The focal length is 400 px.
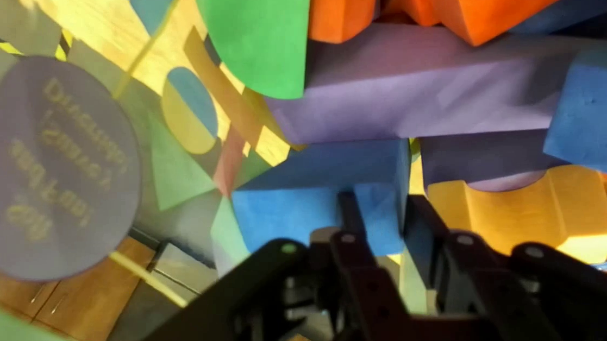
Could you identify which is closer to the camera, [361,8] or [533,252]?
[533,252]

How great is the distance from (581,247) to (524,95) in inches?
2.89

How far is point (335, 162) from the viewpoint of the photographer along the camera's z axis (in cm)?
17.9

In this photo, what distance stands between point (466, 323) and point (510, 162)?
132mm

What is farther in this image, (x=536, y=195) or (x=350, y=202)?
(x=536, y=195)

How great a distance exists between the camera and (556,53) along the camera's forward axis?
149 mm

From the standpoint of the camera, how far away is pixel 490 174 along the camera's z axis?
202 mm

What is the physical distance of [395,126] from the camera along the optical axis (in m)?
0.184

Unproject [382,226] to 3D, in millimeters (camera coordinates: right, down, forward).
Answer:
(32, 23, 161)

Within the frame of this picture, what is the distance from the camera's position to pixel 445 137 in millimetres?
227

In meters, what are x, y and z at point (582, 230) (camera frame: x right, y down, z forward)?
(0.121, 0.026, 0.170)

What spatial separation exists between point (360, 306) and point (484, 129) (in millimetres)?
124

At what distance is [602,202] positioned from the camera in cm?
17.0

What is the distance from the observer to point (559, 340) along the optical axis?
7.6 cm

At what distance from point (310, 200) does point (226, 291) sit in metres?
0.071

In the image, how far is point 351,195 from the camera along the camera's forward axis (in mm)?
160

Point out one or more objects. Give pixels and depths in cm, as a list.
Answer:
- long purple block [425,106]: 17.5 cm
- blue block [284,218]: 17.0 cm

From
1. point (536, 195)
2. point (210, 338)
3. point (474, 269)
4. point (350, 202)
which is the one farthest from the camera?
point (536, 195)
